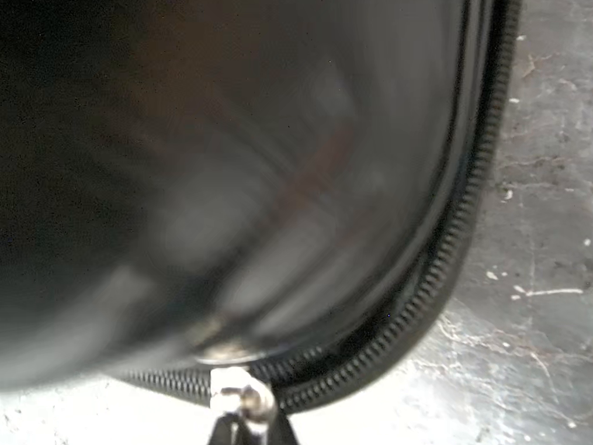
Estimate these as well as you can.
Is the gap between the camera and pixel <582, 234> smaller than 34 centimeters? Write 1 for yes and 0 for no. 1
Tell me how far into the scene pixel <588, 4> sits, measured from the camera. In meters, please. roughly 0.179 meters
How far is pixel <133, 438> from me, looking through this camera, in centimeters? roughly 21.6 centimeters
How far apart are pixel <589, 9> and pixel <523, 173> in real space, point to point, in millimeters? roughly 74 millimeters
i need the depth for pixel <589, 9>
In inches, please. roughly 7.0 inches
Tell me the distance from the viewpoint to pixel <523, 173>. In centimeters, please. roughly 17.5 centimeters
